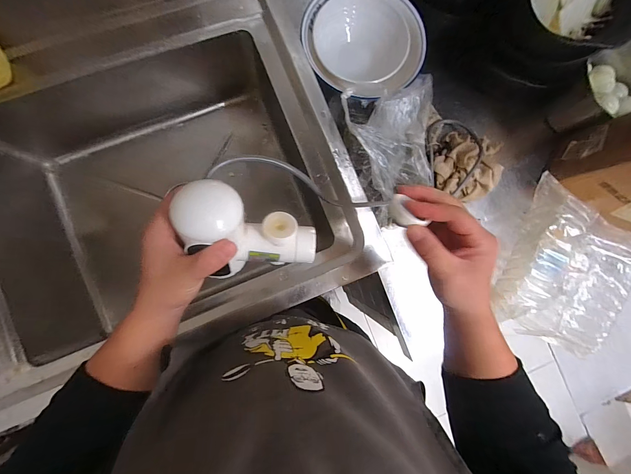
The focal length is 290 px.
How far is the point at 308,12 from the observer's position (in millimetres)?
518

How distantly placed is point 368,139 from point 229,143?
349 mm

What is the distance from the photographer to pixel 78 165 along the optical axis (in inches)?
24.17

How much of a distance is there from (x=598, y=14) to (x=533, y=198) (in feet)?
0.974

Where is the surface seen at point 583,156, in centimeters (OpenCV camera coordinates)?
(47.5, -14.3, 51.2)

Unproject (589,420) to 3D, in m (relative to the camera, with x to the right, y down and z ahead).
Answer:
(1.291, 0.862, 1.359)

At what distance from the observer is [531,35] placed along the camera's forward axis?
49.8cm

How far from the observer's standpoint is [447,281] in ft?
0.906

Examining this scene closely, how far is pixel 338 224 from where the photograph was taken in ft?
1.587

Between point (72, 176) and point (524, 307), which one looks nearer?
point (524, 307)

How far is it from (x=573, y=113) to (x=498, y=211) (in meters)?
0.215

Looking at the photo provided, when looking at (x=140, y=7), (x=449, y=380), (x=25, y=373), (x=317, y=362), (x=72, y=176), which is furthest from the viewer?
(x=72, y=176)

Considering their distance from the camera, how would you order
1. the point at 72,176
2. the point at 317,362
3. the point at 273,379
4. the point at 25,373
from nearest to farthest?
1. the point at 273,379
2. the point at 317,362
3. the point at 25,373
4. the point at 72,176

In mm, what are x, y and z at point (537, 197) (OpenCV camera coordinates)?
(441, -78, 571)

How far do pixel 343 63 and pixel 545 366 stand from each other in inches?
67.60

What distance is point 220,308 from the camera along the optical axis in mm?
459

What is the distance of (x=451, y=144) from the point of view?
0.566 metres

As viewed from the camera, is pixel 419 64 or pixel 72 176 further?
pixel 72 176

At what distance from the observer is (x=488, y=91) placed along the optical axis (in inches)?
23.30

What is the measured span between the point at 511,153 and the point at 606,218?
0.209 m

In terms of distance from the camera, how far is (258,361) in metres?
0.285

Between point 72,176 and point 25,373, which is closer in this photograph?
point 25,373

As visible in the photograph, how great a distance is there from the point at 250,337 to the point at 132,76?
0.579 m
